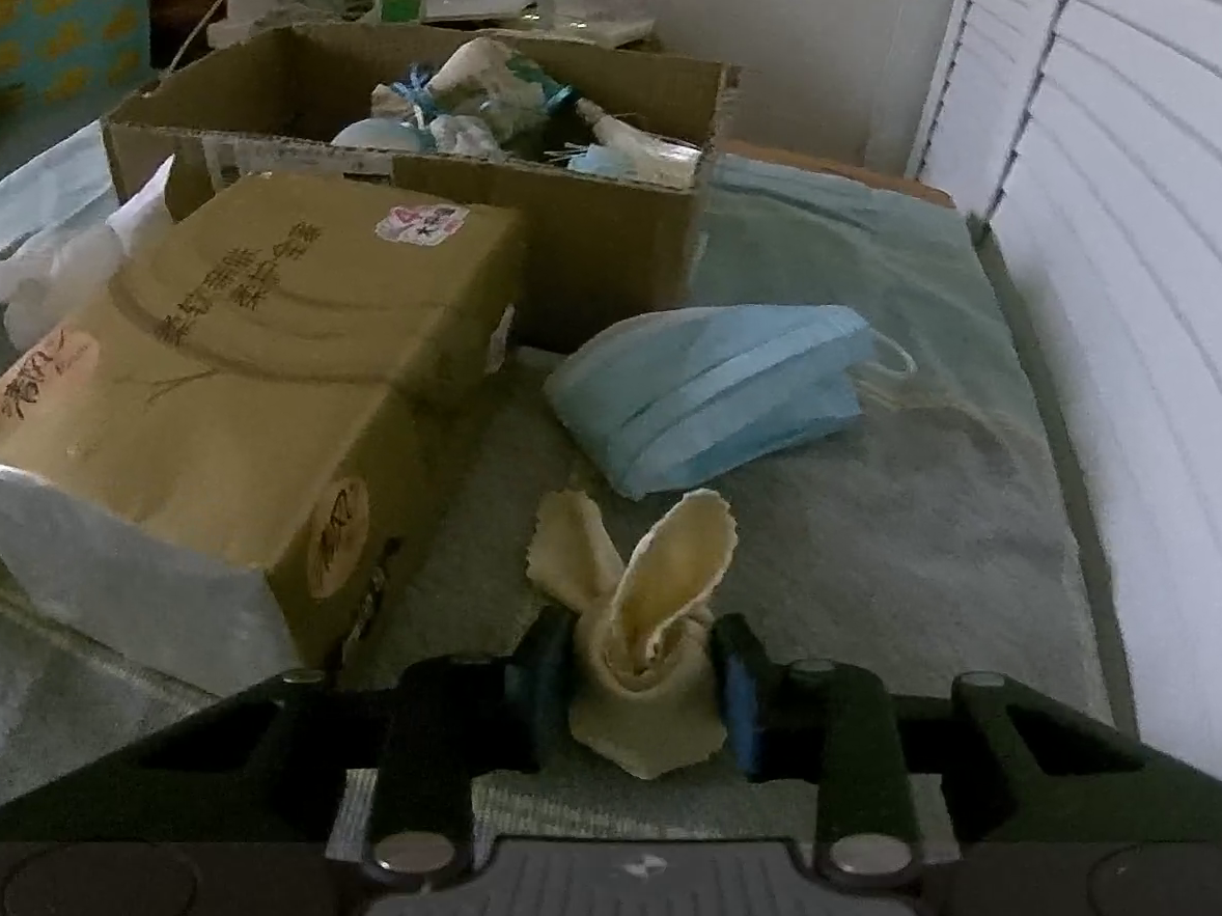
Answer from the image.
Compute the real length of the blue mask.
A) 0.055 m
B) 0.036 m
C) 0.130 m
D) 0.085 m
D) 0.085 m
